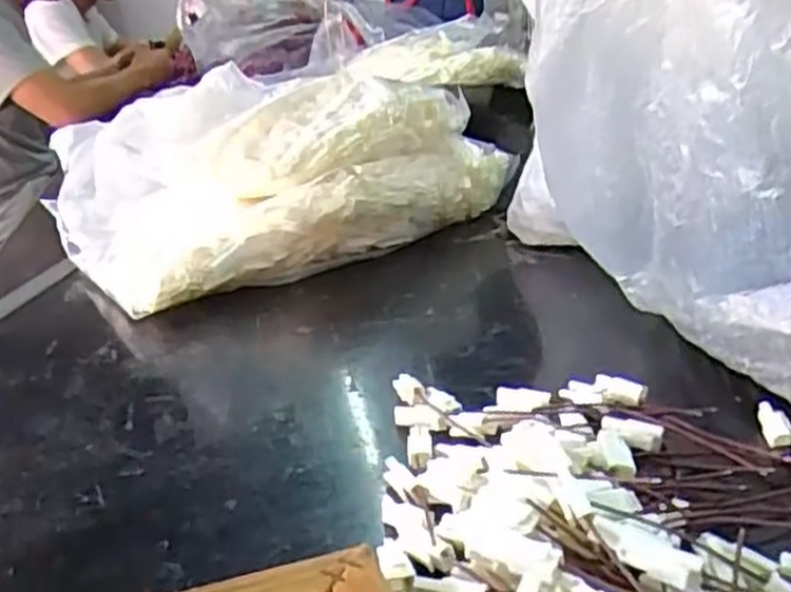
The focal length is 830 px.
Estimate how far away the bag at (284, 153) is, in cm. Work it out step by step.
Edge pixels: (54, 200), (521, 83)
True size ≈ 45.0 cm
Size in the image = √((521 - 54)² + (200 - 83)²) = 481 px
Depth = focal length × true size / size in the image = 830 × 45.0 / 481 = 77.7 cm
